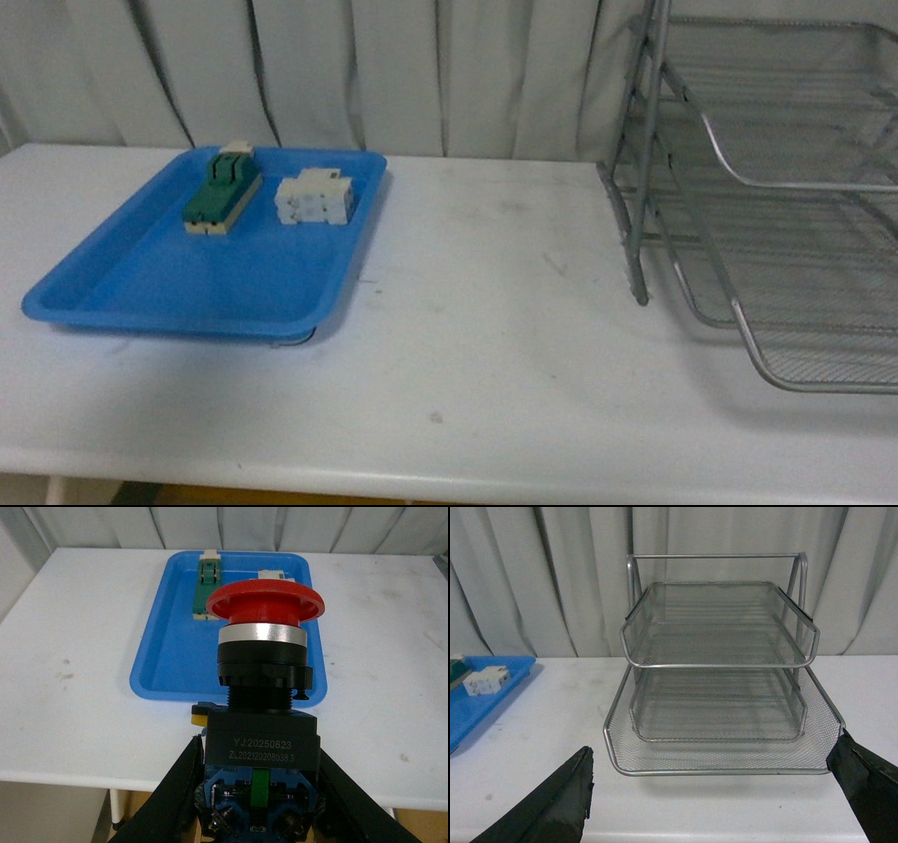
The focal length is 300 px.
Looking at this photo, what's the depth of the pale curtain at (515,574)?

Looks like 60.3 centimetres.

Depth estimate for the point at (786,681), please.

I'd estimate 50.2 centimetres.

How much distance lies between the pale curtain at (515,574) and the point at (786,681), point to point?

I'd say 57.0 centimetres.

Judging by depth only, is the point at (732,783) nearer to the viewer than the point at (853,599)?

yes

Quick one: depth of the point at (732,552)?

Roughly 58.4 centimetres.

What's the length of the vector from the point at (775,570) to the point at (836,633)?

About 20.7 centimetres, straight-line.

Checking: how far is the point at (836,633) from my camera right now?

It's roughly 65.8 centimetres from the lens.

